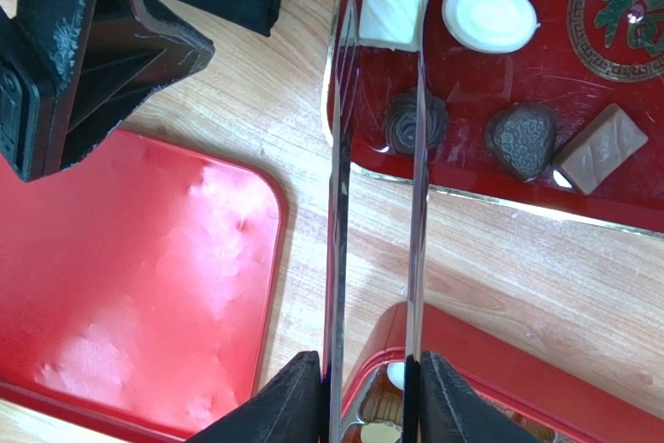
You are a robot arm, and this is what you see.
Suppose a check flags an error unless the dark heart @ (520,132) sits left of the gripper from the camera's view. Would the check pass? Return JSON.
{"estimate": "no"}
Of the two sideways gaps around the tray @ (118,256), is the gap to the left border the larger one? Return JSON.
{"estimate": "no"}
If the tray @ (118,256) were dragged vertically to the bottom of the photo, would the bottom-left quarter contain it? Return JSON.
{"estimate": "yes"}
